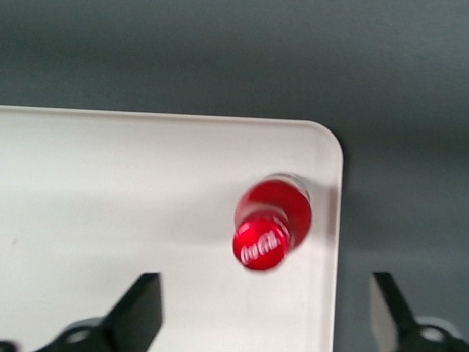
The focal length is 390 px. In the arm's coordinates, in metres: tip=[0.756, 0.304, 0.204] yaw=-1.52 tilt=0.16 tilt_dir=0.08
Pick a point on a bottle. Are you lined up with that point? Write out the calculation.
Bottle: pixel (273, 223)
Going straight down, the gripper lands at: (267, 262)
Error right in the image ≈ 0.003 m
Error up in the image ≈ 0.019 m
Image right, in the arm's axes = (cos(yaw), sin(yaw)) = (cos(-1.52), sin(-1.52)) = (0.051, -0.999)
Image up, in the arm's axes = (-sin(yaw), cos(yaw)) = (0.999, 0.051)
Move = error right × image right + error up × image up = 0.003 × (0.051, -0.999) + 0.019 × (0.999, 0.051) = (0.019, -0.002) m
Goal = tip + move = (0.756, 0.304) + (0.019, -0.002) = (0.775, 0.302) m
Length of the move = √(0.019² + (-0.002)²) = 0.019 m
Lined up (within 0.02 m)? 0.019 < 0.02, so yes
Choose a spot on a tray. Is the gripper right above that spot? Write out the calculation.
Tray: pixel (80, 208)
Going straight down, the gripper lands at: (267, 262)
Error right in the image ≈ -0.188 m
Error up in the image ≈ 0.008 m
Image right, in the arm's axes = (cos(yaw), sin(yaw)) = (cos(-1.52), sin(-1.52)) = (0.051, -0.999)
Image up, in the arm's axes = (-sin(yaw), cos(yaw)) = (0.999, 0.051)
Move = error right × image right + error up × image up = -0.188 × (0.051, -0.999) + 0.008 × (0.999, 0.051) = (-0.002, 0.188) m
Goal = tip + move = (0.756, 0.304) + (-0.002, 0.188) = (0.754, 0.492) m
Length of the move = √((-0.002)² + 0.188²) = 0.188 m
Lined up (within 0.02 m)? 0.188 ≥ 0.02, so no
